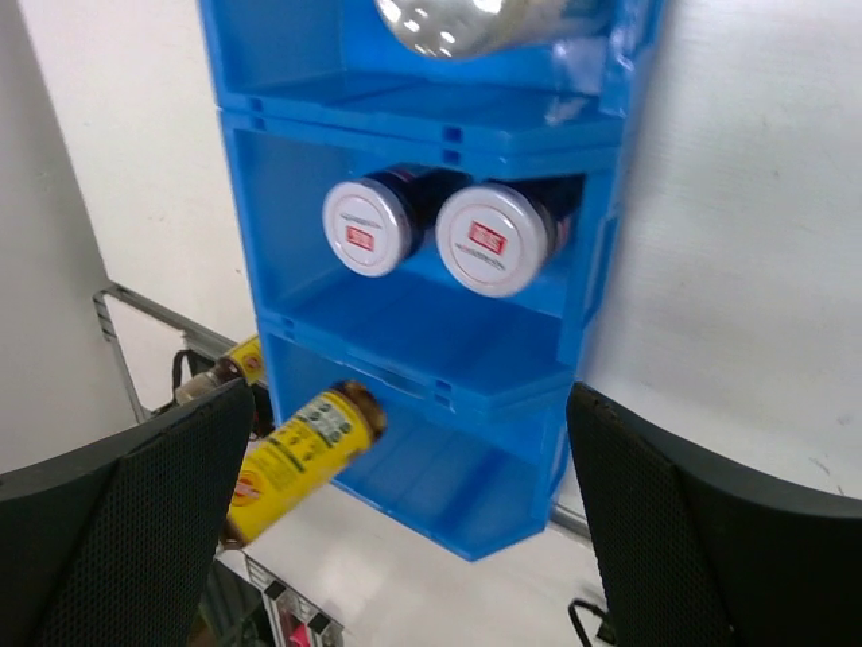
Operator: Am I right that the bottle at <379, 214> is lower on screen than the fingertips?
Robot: Nope.
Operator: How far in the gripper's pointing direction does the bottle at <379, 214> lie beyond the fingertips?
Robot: Around 16.9 centimetres forward.
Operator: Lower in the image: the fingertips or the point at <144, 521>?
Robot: In the image, the point at <144, 521> appears lower than the fingertips.
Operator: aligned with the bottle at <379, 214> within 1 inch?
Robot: nope
